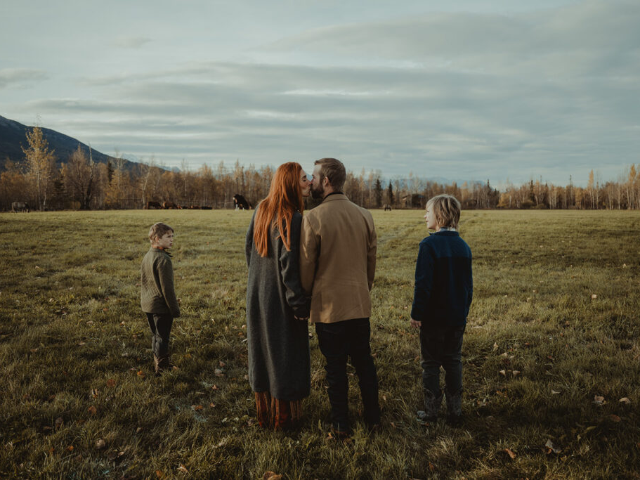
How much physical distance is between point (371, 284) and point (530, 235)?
72.7 feet

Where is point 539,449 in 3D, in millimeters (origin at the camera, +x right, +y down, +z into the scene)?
(2230, 2126, 3804)

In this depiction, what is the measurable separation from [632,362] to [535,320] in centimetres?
240

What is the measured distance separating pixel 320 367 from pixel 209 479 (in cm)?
258

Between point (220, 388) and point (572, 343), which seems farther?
point (572, 343)

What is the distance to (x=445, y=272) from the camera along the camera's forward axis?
13.1ft

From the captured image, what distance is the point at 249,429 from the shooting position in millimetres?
4173

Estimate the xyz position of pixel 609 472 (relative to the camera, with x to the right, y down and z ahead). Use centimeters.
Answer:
(259, 208, 337)

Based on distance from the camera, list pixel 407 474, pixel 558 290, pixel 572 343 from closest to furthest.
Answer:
pixel 407 474
pixel 572 343
pixel 558 290

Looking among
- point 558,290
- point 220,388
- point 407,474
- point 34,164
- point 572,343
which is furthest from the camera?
point 34,164

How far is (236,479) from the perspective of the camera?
3421mm

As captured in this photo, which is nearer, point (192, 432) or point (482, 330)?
point (192, 432)

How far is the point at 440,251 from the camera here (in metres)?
3.98

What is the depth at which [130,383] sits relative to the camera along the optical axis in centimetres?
513

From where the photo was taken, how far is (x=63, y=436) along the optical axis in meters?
3.91

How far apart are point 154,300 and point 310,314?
274 centimetres

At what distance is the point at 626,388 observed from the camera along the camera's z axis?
4801mm

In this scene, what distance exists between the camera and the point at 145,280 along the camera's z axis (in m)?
5.39

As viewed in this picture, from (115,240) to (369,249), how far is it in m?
19.0

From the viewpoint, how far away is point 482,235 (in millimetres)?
23612

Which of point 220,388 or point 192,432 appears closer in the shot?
point 192,432

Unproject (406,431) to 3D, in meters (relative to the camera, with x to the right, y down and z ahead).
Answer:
(0.98, 2.16, 4.21)

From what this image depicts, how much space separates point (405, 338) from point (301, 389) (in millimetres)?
3694
